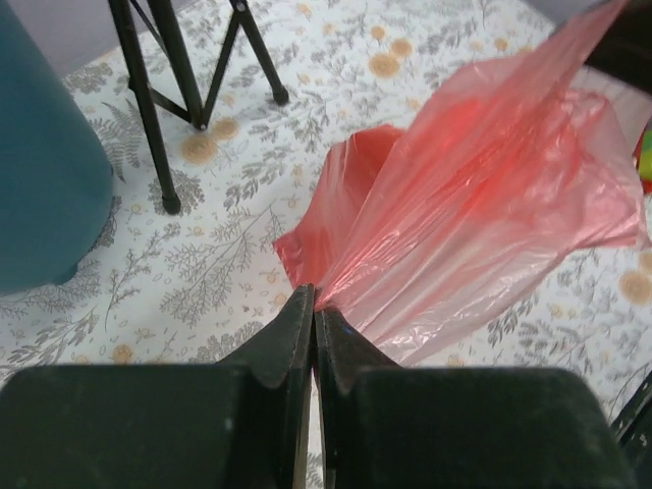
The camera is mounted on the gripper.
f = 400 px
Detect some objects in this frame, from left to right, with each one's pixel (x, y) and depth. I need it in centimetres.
1. teal plastic bin: [56, 173]; 30.3 cm
2. black metal tripod: [164, 26]; 32.4 cm

